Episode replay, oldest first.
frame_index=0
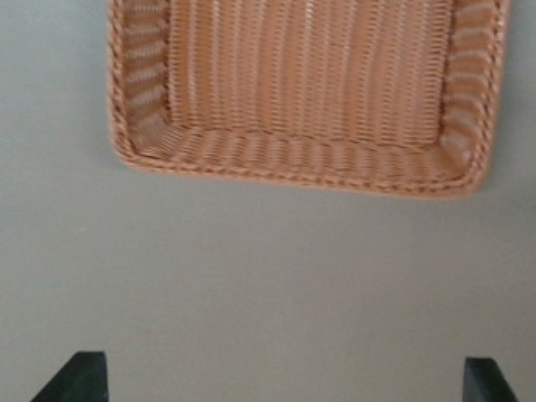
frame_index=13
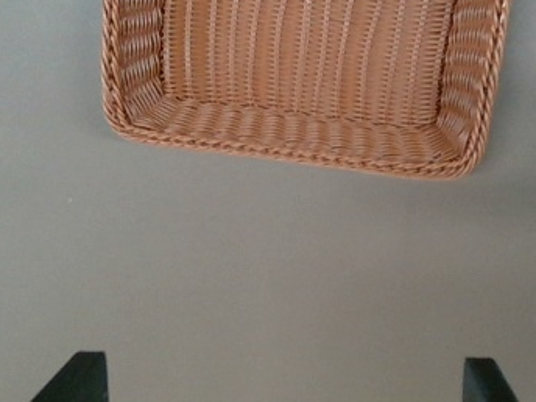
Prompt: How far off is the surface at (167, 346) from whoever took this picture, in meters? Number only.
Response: 0.685

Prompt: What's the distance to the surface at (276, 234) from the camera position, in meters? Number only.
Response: 0.634

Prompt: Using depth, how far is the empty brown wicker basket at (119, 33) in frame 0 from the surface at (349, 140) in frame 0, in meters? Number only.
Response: 0.236

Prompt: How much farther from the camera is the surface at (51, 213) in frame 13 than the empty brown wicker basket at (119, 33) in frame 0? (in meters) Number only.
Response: 0.114

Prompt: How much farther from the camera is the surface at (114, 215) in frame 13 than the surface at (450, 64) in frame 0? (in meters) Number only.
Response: 0.092

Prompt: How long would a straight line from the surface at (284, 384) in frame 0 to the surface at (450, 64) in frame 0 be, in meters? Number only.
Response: 0.384

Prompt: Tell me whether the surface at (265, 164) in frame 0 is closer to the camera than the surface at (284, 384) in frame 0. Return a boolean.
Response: true

